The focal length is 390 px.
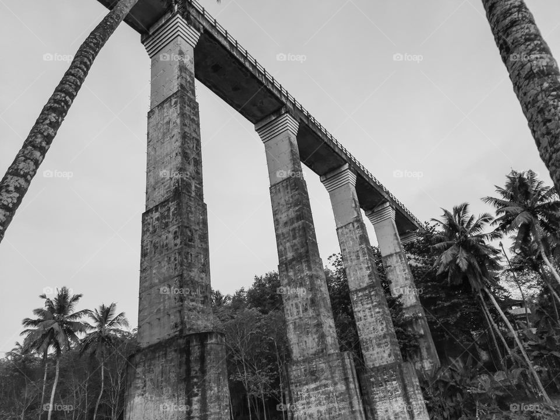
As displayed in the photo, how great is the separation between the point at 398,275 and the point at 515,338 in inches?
293

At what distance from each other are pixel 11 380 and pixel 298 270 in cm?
3224

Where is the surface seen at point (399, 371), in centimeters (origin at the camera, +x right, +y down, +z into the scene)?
(516, 701, 1695)

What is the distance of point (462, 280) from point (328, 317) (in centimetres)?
1724

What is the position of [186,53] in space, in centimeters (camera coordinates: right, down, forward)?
(-308, -516, 1289)

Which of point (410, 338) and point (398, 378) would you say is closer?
point (398, 378)

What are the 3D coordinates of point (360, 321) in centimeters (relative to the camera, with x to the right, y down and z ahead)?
(400, 553, 1939)

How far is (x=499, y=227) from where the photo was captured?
2500cm

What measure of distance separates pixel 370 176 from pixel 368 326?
10.4m

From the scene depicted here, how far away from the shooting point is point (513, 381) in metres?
22.4

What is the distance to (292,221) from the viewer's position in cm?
1609

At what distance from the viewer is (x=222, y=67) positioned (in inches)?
627

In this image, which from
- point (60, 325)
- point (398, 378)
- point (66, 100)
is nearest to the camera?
point (66, 100)

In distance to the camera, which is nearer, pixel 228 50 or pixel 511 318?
pixel 228 50

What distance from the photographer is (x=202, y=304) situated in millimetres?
9078

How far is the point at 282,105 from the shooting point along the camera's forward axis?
59.7 feet

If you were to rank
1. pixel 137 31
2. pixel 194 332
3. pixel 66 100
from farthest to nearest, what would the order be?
1. pixel 137 31
2. pixel 194 332
3. pixel 66 100

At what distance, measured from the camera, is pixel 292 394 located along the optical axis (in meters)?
13.7

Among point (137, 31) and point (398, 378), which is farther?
point (398, 378)

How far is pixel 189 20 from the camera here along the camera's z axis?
12984 mm

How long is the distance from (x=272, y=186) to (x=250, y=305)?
803 inches

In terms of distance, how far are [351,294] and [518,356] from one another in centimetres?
1205

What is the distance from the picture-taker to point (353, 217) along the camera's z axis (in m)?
21.5
